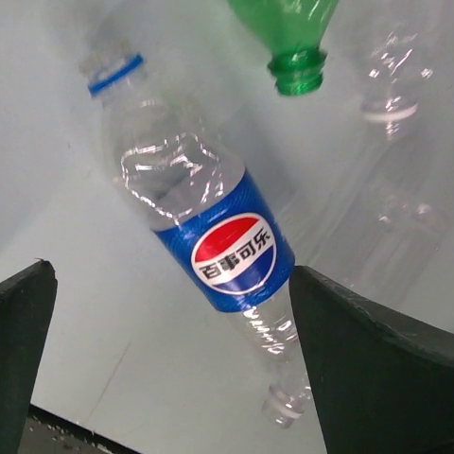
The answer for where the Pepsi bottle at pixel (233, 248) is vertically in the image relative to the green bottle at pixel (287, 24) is down.
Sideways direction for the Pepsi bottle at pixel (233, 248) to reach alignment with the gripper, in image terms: left.
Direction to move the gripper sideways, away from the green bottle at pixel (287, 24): left.
